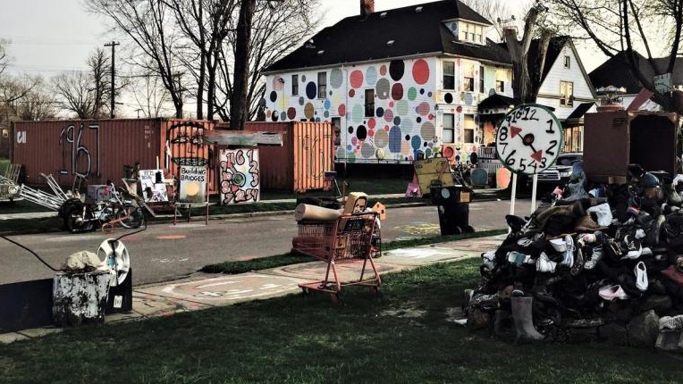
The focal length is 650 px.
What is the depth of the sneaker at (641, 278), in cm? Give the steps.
Opposite edges: (640, 261), (643, 292)
Physical size across the view: about 27.4 cm
Apparent size = sqrt((643 - 640)^2 + (292 - 261)^2) = 31 px
Distance = focal length * physical size / apparent size = 650 * 27.4 / 31 = 574.5 cm
